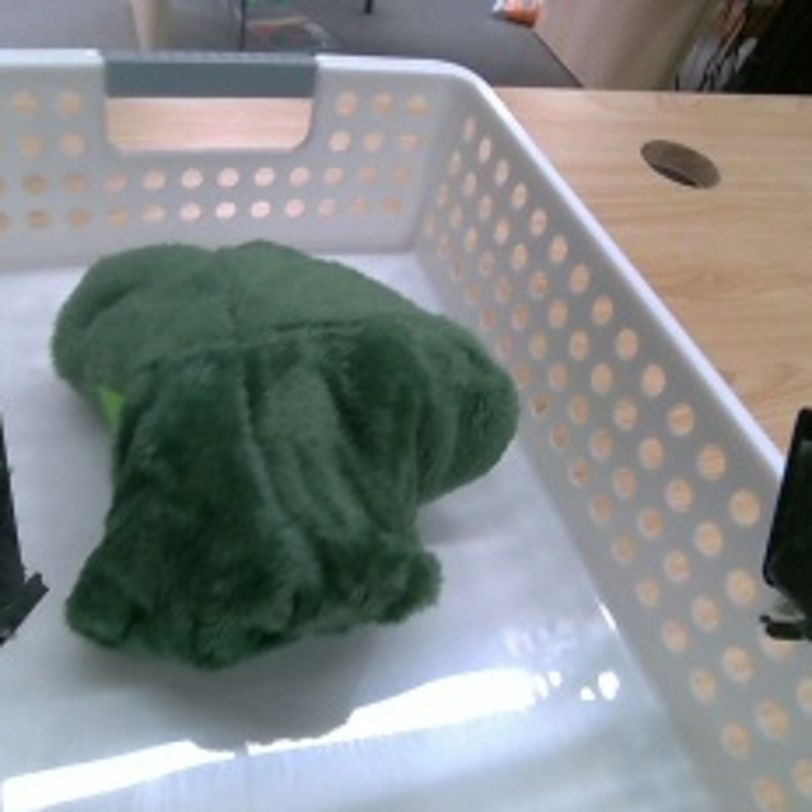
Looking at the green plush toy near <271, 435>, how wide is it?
In reality, the green plush toy near <271, 435> is 11.6 centimetres wide.
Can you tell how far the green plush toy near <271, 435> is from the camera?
From the lens, the green plush toy near <271, 435> is about 18.7 centimetres away.
